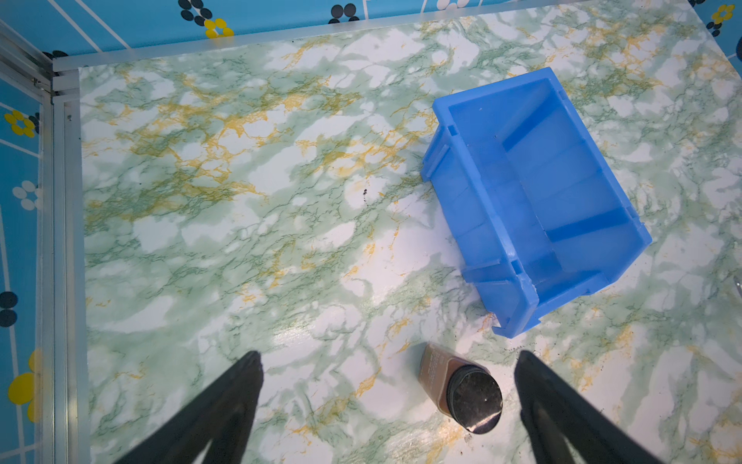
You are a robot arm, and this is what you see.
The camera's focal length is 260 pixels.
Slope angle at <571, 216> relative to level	88 degrees
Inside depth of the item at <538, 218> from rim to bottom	0.109 meters
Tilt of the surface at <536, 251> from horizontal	1 degree
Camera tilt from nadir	13 degrees
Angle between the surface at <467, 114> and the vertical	3 degrees
